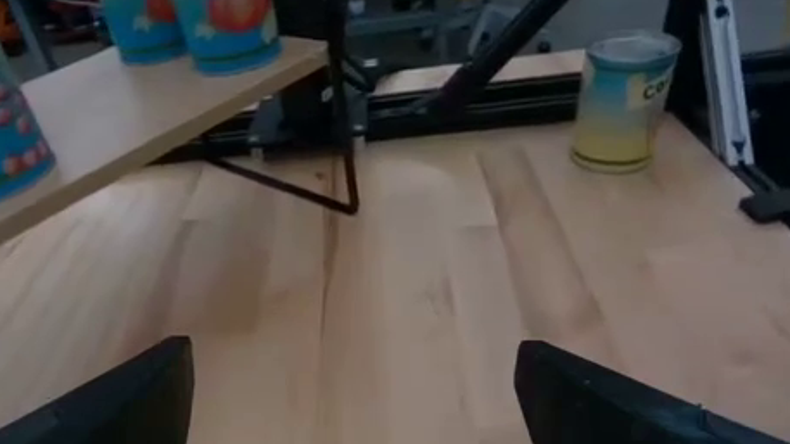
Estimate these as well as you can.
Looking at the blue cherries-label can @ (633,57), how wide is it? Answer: Looks like 6.2 cm.
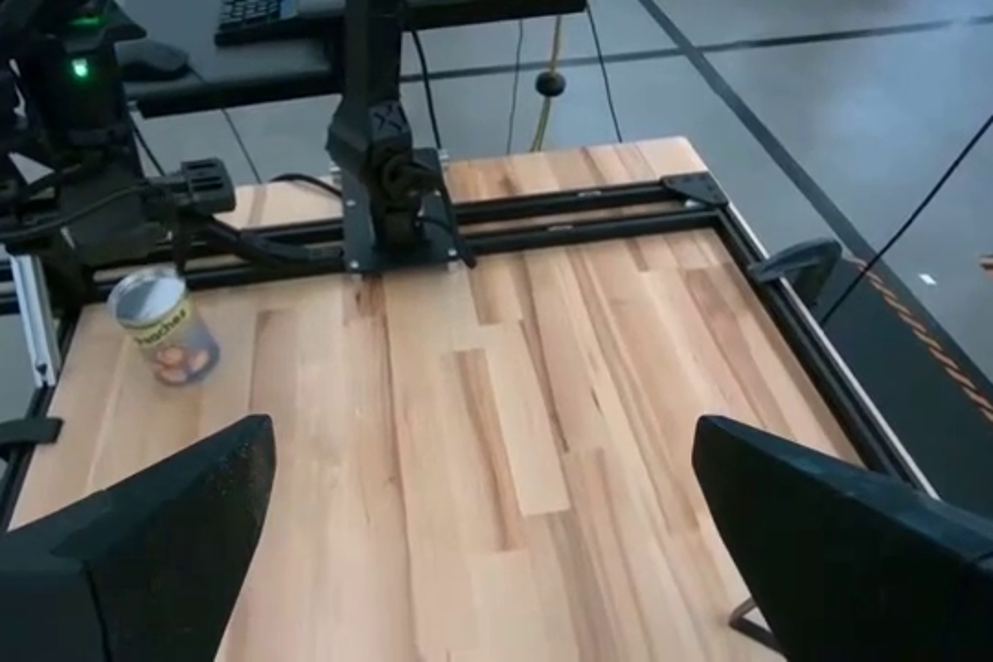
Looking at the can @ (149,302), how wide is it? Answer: Looks like 6.0 cm.
